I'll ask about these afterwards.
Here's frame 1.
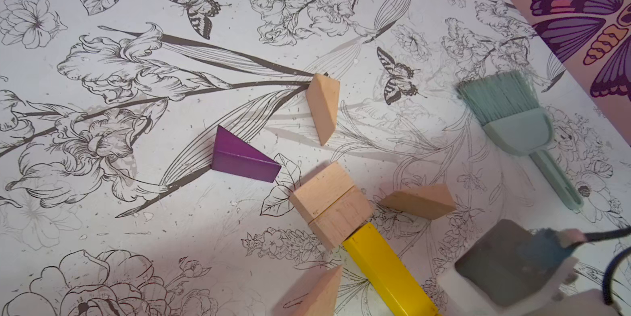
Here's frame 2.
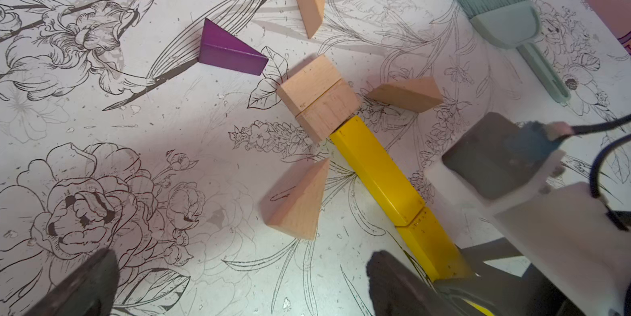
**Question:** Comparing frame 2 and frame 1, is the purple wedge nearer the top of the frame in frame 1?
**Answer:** No.

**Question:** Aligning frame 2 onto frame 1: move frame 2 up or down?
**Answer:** Down.

